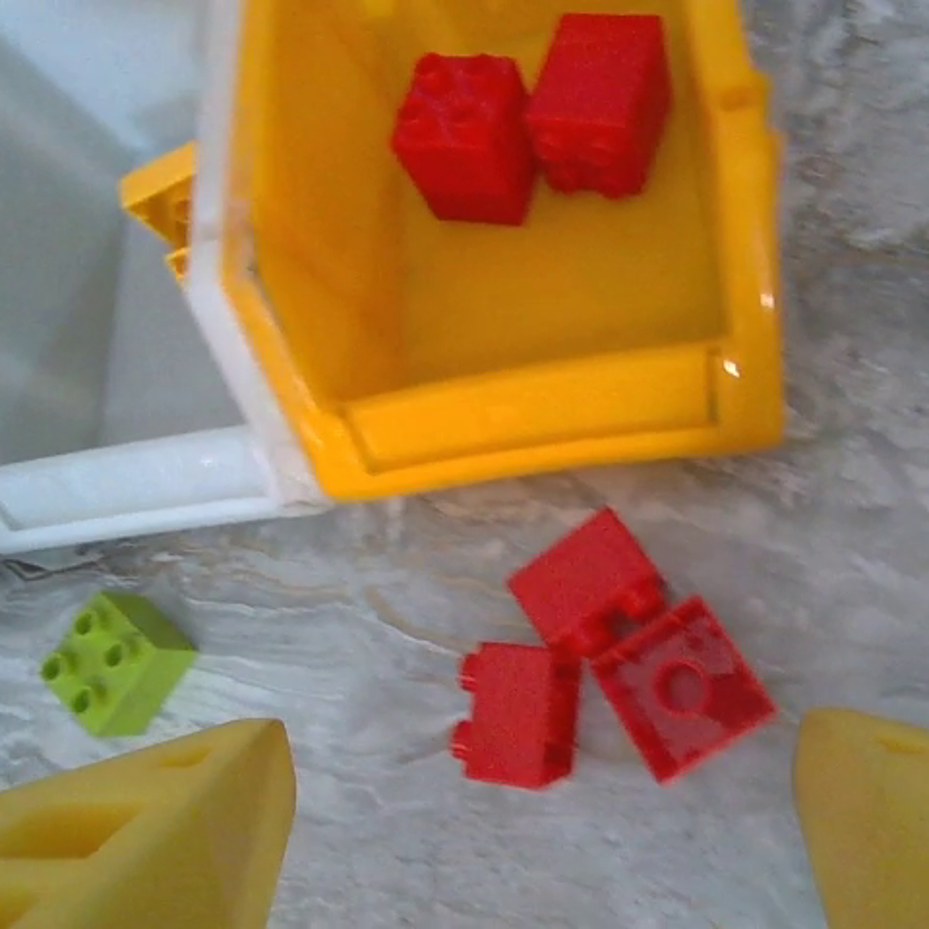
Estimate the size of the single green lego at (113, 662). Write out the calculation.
True size ≈ 3.5 cm
Edges: (70, 630), (165, 700)
Size in pixels = sqrt((165 - 70)^2 + (700 - 630)^2) = 118 px
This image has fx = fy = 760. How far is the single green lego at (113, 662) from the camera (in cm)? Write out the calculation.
Distance = focal length * true size / size in pixels = 760 * 3.5 / 118 = 22.5 cm
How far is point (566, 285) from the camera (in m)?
0.23
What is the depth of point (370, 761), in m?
0.21
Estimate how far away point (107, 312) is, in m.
0.28
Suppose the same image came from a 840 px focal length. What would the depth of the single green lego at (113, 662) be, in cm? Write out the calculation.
Distance = focal length * true size / size in pixels = 840 * 3.5 / 118 = 24.9 cm
